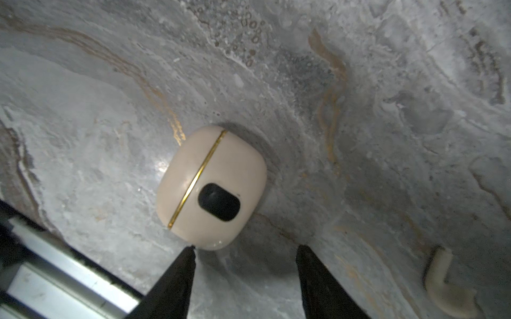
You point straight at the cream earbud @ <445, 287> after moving 11.0 centimeters right and 1.8 centimeters down.
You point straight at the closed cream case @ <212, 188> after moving 1.4 centimeters left and 4.0 centimeters up.
